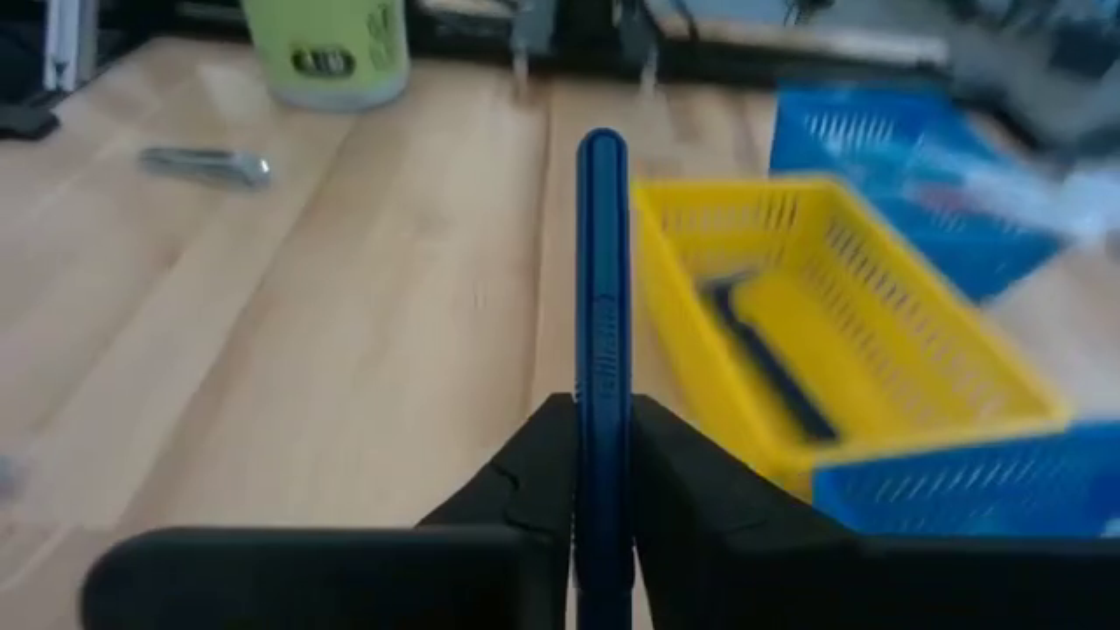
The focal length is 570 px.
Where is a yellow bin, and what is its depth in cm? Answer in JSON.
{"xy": [916, 382], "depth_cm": 23.7}
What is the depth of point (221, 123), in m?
0.376
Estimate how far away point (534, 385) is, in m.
0.249
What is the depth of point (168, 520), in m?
0.194
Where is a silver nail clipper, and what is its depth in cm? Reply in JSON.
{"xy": [219, 167], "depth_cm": 32.8}
